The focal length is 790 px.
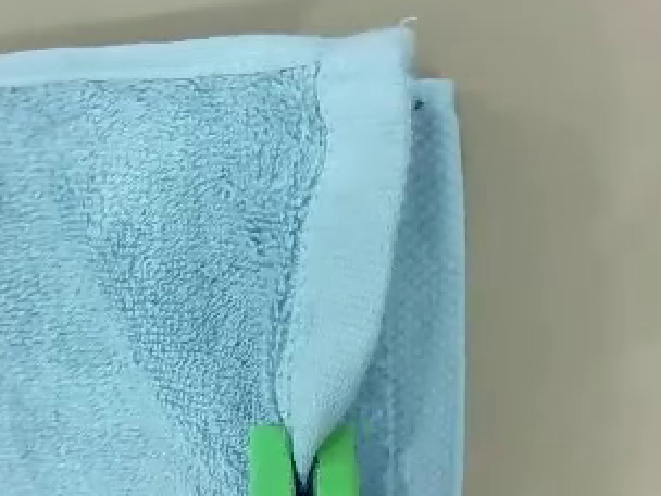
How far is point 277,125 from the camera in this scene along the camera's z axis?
6.43 inches

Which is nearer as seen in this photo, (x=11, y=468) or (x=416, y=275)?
(x=416, y=275)

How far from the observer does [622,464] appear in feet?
0.608

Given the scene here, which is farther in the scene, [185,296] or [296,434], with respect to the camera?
[185,296]

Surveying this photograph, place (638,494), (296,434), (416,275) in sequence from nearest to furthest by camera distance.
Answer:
(296,434)
(416,275)
(638,494)

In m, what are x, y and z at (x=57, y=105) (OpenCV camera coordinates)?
(-0.064, -0.034, 0.177)

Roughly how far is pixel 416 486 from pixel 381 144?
77 millimetres

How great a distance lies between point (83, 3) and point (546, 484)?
0.540 feet

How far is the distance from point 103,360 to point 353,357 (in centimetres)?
7.8

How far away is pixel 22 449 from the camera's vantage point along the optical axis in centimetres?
19.7

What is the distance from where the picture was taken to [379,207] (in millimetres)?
144

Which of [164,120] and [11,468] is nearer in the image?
[164,120]

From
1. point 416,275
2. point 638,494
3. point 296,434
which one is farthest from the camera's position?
point 638,494

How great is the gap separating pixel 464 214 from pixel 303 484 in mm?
74

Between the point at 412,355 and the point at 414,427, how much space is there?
1.7 centimetres

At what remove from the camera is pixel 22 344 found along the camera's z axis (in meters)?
0.190

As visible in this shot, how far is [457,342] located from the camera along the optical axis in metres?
0.171

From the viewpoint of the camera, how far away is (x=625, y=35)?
6.54 inches

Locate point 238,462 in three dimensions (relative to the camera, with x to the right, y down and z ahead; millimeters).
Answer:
(-22, 52, 184)

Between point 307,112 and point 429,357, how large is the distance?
58 mm

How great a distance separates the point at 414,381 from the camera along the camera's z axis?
16.6 centimetres

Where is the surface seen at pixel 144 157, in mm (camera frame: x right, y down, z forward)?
(-42, -21, 173)

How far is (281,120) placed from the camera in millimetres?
163
